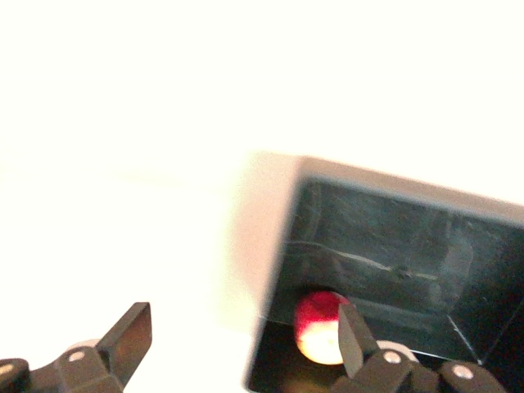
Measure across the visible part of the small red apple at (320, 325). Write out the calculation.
True size: about 7.8 cm
Endpoints: (316, 362), (324, 290)
Size in the image = sqrt((324 - 316)^2 + (362 - 290)^2) = 72 px
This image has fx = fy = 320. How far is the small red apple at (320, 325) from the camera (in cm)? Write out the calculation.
Depth = focal length * true size / size in the image = 320 * 7.8 / 72 = 34.7 cm
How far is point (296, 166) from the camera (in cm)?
34.0
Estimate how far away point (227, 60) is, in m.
0.307
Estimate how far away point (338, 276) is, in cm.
38.4
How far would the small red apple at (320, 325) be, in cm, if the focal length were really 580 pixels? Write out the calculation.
Depth = focal length * true size / size in the image = 580 * 7.8 / 72 = 62.8 cm
